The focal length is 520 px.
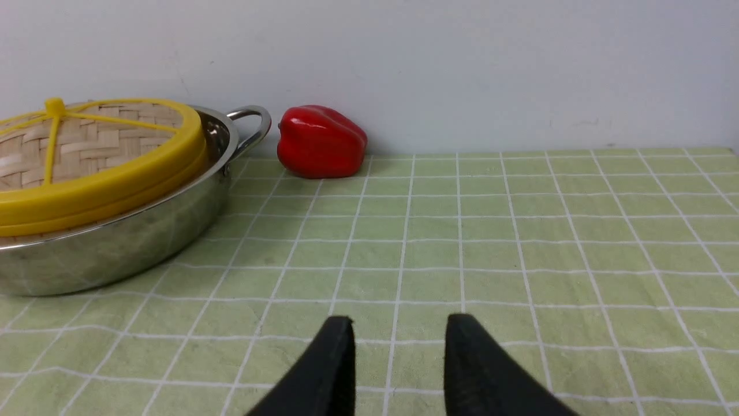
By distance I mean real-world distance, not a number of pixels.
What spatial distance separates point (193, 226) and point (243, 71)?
0.656 ft

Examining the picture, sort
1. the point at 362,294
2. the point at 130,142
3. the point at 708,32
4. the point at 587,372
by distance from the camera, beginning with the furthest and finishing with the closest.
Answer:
the point at 708,32 → the point at 130,142 → the point at 362,294 → the point at 587,372

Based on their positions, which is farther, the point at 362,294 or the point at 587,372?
the point at 362,294

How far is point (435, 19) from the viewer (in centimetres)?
51.8

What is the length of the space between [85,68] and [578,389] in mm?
581

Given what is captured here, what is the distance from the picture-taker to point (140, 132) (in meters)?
0.450

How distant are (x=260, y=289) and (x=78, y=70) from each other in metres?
0.367

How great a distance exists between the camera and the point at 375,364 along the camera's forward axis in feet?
1.089

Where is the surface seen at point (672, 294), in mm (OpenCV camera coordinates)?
(203, 54, 366)

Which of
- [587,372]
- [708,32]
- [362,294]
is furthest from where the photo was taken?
[708,32]

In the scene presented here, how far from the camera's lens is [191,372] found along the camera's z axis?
33.8cm

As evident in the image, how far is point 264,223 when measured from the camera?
494mm

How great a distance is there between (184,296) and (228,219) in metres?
0.113

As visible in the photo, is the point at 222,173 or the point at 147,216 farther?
the point at 222,173

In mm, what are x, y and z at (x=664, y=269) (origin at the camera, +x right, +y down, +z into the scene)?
(210, 38, 390)

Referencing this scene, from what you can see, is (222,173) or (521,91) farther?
(521,91)

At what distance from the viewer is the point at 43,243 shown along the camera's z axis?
35.8 cm

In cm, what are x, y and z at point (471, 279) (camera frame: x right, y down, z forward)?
(6.9, 4.7, 39.7)

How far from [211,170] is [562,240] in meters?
0.296

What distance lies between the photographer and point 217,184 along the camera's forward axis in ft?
1.528

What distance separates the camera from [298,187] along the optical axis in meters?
0.555

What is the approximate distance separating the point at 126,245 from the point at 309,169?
21.0 cm

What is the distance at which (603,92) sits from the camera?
543 mm
